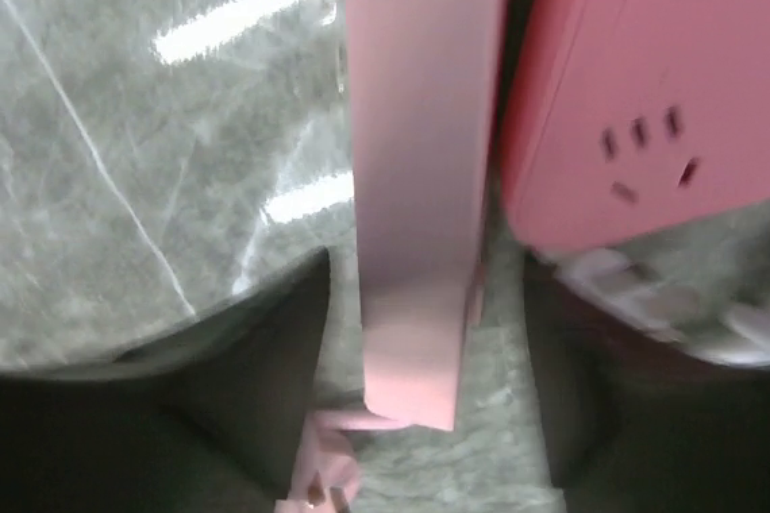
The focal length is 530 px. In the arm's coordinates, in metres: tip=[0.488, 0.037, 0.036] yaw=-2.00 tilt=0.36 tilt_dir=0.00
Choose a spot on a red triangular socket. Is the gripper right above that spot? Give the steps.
Red triangular socket: pixel (676, 35)
Where the gripper would land: (423, 260)
Error right in the image ≈ 0.050 m
Error up in the image ≈ 0.069 m
Image right, in the arm's axes = (cos(yaw), sin(yaw)) = (cos(-2.00), sin(-2.00)) = (-0.416, -0.909)
Image up, in the arm's axes = (-sin(yaw), cos(yaw)) = (0.909, -0.416)
Move = error right * image right + error up * image up = 0.050 * (-0.416, -0.909) + 0.069 * (0.909, -0.416) = (0.042, -0.074) m
New position = tip + move = (0.488, 0.037) + (0.042, -0.074) = (0.530, -0.037) m
Length of the move = sqrt(0.042^2 + (-0.074)^2) = 0.085 m
Lined up (within 0.02 m)? 0.085 >= 0.02, so no
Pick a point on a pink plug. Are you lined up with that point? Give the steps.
Pink plug: pixel (324, 467)
Where the gripper would land: (423, 260)
Error right in the image ≈ -0.045 m
Error up in the image ≈ -0.120 m
Image right, in the arm's axes = (cos(yaw), sin(yaw)) = (cos(-2.00), sin(-2.00)) = (-0.416, -0.909)
Image up, in the arm's axes = (-sin(yaw), cos(yaw)) = (0.909, -0.416)
Move = error right * image right + error up * image up = -0.045 * (-0.416, -0.909) + (-0.120) * (0.909, -0.416) = (-0.090, 0.091) m
New position = tip + move = (0.488, 0.037) + (-0.090, 0.091) = (0.398, 0.128) m
Length of the move = sqrt((-0.090)^2 + 0.091^2) = 0.128 m
Lined up (within 0.02 m)? 0.128 >= 0.02, so no
